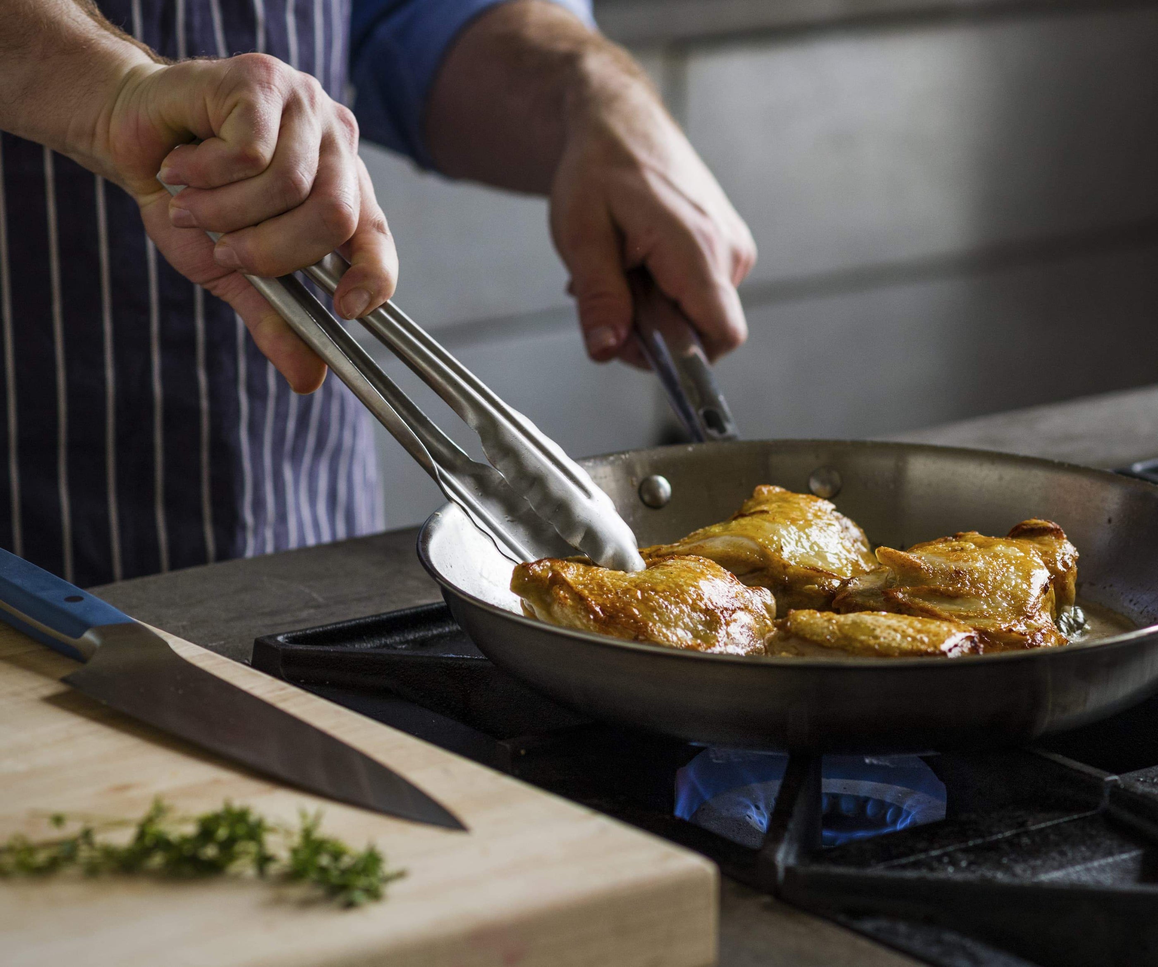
Which is the closer of the two, the crispy chicken piece at (x=650, y=603) or pixel (x=107, y=68)?
The crispy chicken piece at (x=650, y=603) is closest.
Is pixel (x=695, y=597) or pixel (x=343, y=816) the nearer one?
It's pixel (x=343, y=816).
What distance is the gas stove burner at (x=844, y=789) from the camera at?
The gas stove burner at (x=844, y=789) sits about 891 mm away.
Find the real distance, not the image one, between the crispy chicken piece at (x=650, y=603) and the gas stove burner at (x=844, y=789).
Looks like 113 mm.
What's the range from the camera to pixel (x=158, y=154)?
Pixel (x=158, y=154) sits about 1004 mm away.
How much is the distance from pixel (x=107, y=68) to pixel (x=695, y=597)?
389 mm
